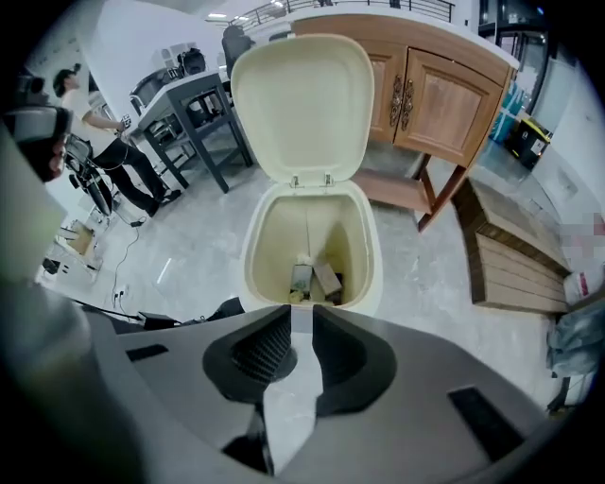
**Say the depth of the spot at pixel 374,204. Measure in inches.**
Around 28.4 in.

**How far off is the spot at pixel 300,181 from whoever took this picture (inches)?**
Around 10.9 in.

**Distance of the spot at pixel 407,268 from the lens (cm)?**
Around 53.6 cm.

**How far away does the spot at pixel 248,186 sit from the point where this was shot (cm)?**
Around 97.8 cm.

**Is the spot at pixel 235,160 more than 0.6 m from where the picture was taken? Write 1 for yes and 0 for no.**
1

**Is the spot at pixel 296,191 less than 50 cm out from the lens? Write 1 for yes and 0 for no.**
1

